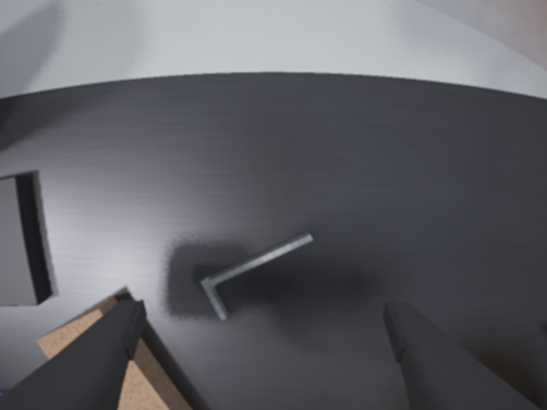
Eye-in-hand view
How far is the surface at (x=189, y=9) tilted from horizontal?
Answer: 0°
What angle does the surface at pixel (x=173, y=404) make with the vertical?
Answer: 1°
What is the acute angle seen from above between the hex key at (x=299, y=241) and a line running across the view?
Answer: 25°
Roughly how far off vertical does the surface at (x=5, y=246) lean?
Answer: 90°
